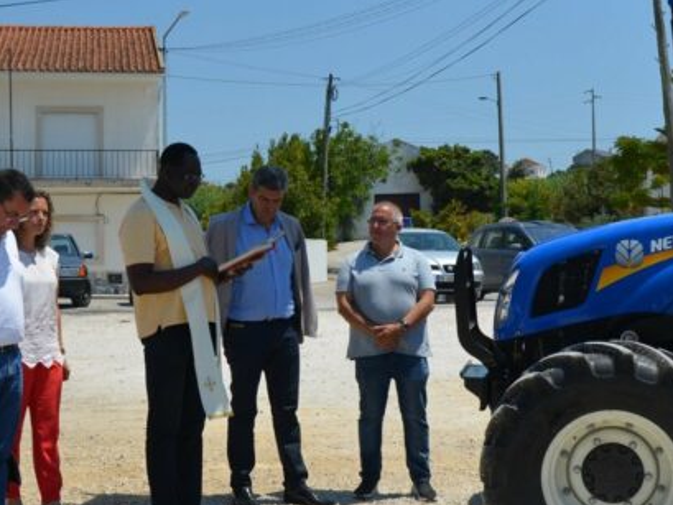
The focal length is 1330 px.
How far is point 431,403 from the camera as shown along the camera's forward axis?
1241cm

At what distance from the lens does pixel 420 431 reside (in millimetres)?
8315

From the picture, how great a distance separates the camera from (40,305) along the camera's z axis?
282 inches

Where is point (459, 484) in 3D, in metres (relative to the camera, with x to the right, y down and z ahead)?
(0.81, 1.53, 8.77)

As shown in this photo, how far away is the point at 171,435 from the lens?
6826 mm

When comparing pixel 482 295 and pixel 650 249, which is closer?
pixel 650 249

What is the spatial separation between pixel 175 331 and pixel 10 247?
0.97 meters

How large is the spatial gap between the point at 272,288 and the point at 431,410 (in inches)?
176

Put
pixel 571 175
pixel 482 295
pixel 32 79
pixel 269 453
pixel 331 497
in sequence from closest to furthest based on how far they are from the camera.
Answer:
pixel 331 497 → pixel 269 453 → pixel 482 295 → pixel 32 79 → pixel 571 175

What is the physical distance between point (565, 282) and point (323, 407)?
584 centimetres

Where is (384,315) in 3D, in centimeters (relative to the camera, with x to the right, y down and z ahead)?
(30, 39, 838)

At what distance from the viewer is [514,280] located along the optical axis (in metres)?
7.05

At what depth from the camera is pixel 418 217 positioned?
2483 inches

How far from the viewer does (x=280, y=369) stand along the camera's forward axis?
8.00 metres

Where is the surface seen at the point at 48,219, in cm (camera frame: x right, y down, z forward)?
(-159, -18, 730)

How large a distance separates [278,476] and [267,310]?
1647 millimetres

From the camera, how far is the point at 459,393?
42.7 feet

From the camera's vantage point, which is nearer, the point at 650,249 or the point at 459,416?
the point at 650,249

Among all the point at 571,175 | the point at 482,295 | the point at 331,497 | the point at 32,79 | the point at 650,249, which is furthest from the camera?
the point at 571,175

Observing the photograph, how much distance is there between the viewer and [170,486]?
6.82 metres

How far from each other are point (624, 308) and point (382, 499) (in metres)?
2.33

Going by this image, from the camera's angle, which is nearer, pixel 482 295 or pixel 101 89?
pixel 482 295

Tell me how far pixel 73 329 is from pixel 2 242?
1453cm
